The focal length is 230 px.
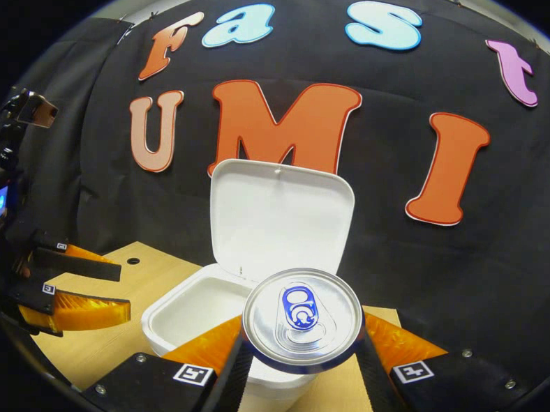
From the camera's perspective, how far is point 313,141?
0.444 metres

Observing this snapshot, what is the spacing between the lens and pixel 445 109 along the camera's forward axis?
0.325 m

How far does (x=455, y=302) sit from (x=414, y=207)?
13.59 inches

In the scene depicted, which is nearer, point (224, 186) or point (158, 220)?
point (224, 186)

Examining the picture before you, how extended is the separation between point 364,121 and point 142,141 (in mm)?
615

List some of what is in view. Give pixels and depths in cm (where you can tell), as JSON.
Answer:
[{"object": "can", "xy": [301, 318], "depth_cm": 10.4}, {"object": "desk", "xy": [116, 352]}, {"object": "bin", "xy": [186, 318]}]

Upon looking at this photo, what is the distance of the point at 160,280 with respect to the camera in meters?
0.614

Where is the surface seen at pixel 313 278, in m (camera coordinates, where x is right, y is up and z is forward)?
(0.021, -0.046, 0.123)

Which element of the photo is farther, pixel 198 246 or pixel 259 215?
pixel 198 246

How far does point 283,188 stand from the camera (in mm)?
256

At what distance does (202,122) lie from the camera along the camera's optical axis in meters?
0.517

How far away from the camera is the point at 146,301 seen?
19.97 inches

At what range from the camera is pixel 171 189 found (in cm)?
62.5

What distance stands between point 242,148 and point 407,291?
56.9cm

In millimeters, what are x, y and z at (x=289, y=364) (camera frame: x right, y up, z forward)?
(5, -87, 87)

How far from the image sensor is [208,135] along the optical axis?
0.523 metres

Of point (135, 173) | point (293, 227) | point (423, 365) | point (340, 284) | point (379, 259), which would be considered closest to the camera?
point (423, 365)

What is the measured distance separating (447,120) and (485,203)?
221 mm
